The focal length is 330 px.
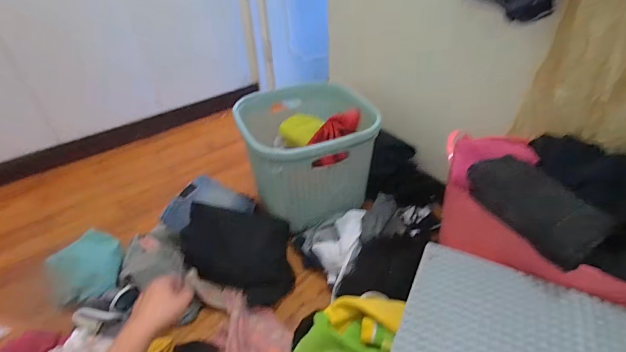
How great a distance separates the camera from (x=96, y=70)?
57.15 inches

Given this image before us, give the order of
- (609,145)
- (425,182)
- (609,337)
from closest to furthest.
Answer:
(609,337)
(609,145)
(425,182)

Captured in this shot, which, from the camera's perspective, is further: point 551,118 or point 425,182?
point 425,182

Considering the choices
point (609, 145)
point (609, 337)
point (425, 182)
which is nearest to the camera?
point (609, 337)

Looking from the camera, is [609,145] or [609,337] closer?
[609,337]

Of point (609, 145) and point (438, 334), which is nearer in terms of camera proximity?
point (438, 334)

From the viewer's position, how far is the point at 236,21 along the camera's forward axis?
1678mm

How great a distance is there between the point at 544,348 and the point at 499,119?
58.8 cm

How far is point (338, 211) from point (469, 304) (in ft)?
1.753

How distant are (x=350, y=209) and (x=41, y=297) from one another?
109.6cm

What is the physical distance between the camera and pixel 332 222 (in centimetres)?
101.8

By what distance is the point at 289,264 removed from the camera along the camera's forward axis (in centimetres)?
99.8

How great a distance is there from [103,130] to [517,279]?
5.576 feet

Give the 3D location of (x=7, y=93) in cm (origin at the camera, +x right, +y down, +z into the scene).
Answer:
(-112.2, -30.2, 121.3)

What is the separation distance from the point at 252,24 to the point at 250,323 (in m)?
1.451

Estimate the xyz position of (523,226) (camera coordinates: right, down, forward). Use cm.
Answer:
(36.7, 8.9, 57.6)

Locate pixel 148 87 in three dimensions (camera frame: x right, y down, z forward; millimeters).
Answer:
(-803, -432, 1612)

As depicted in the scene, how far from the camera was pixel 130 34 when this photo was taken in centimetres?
150.2

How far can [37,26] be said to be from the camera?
1317 millimetres

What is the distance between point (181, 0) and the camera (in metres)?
1.585

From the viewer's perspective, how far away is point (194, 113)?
5.863 ft

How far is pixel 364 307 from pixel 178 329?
1.549 feet

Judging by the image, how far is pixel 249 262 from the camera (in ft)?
3.061
